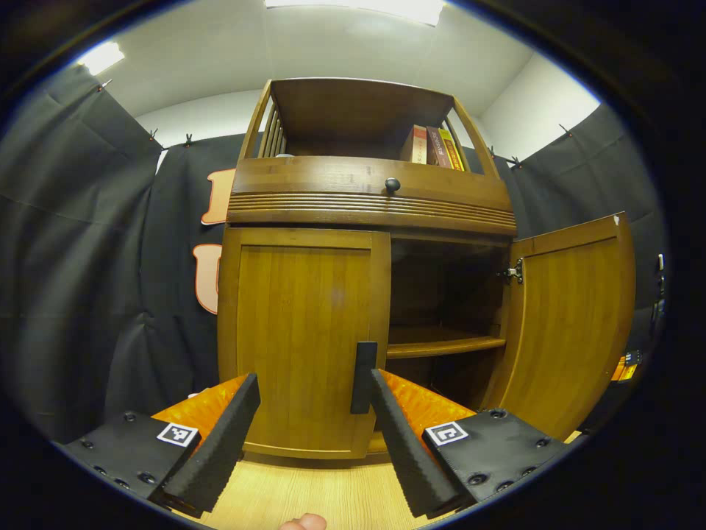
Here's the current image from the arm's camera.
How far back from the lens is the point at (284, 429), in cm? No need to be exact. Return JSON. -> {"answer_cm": 32}
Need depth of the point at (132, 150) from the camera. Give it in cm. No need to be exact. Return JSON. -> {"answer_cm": 56}
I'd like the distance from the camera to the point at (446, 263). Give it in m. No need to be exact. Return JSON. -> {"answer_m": 0.69}
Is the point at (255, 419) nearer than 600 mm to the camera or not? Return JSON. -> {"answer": true}
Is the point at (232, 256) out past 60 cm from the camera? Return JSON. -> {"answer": false}
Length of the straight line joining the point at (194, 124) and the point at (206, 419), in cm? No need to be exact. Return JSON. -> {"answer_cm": 169}
